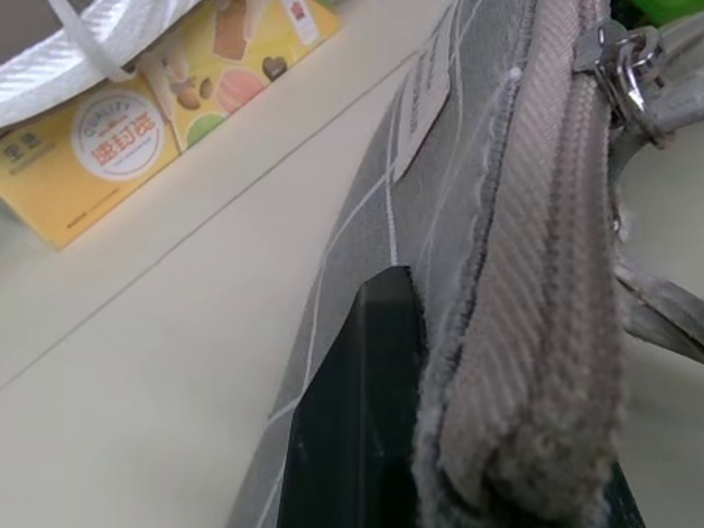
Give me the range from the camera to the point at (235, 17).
32.9 cm

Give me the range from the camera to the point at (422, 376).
6.5 cm

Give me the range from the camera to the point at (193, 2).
29.6 cm

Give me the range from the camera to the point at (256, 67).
34.4 cm

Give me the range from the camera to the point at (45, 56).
25.8 cm

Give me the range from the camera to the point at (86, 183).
30.9 cm

